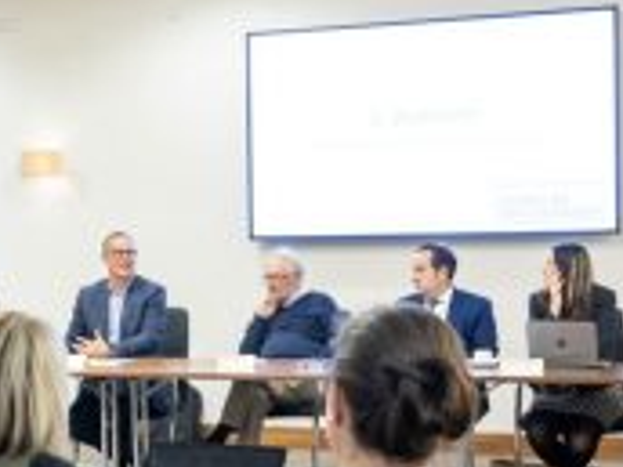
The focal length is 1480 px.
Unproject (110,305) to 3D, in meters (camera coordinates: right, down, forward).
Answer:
(-1.00, 0.36, 7.35)

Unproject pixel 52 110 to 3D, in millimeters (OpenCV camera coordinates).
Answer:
(-1620, -769, 9156)

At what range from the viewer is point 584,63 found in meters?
8.02

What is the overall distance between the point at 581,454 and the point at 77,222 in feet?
12.6

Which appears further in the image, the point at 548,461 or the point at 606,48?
the point at 606,48

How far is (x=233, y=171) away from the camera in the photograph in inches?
346

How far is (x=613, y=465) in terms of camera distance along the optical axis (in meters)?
7.99

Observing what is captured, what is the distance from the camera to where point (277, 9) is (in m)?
8.63

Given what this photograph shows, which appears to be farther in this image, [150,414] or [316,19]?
[316,19]

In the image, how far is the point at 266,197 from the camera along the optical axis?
867 centimetres

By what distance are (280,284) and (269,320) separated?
0.18 m

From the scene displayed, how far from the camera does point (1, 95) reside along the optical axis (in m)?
9.26

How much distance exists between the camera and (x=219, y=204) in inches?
347

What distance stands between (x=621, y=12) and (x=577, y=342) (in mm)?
2400

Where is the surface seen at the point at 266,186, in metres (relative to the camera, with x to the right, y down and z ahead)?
(-0.27, -0.28, 8.67)

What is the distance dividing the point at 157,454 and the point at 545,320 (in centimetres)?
380

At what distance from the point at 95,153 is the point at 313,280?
62.9 inches

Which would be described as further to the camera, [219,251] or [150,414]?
[219,251]

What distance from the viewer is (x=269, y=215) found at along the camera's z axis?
8670mm

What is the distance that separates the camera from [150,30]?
29.3ft

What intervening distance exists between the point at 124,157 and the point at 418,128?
1.86m
